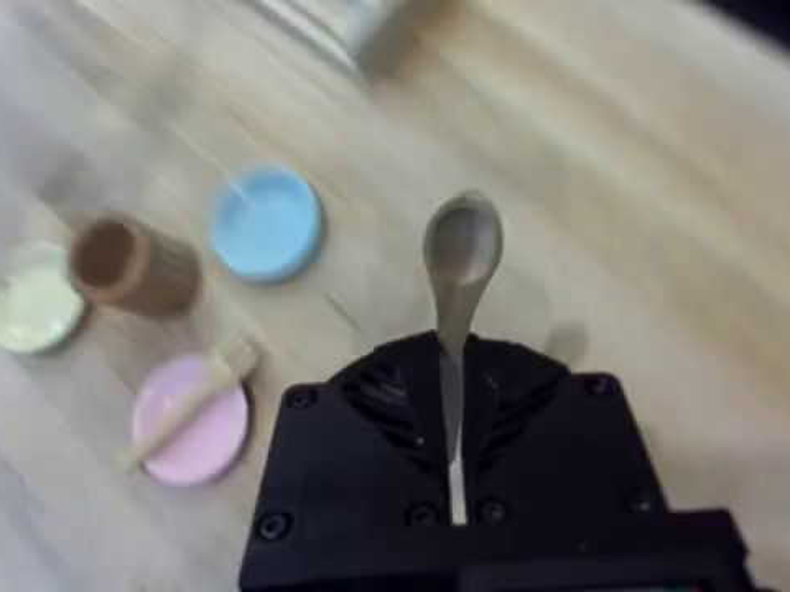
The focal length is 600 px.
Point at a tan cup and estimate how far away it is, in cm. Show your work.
Location: (134, 265)
Opposite edges: (124, 310), (145, 225)
Apparent size = √((145 - 124)² + (310 - 225)²) = 88 px
Real size ≈ 5.6 cm
Distance = focal length × real size / apparent size = 600 × 5.6 / 88 = 38.2 cm
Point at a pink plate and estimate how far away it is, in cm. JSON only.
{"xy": [193, 459], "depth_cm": 38.4}
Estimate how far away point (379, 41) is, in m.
0.416
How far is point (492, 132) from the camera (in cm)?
41.7
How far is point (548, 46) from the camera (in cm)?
42.5
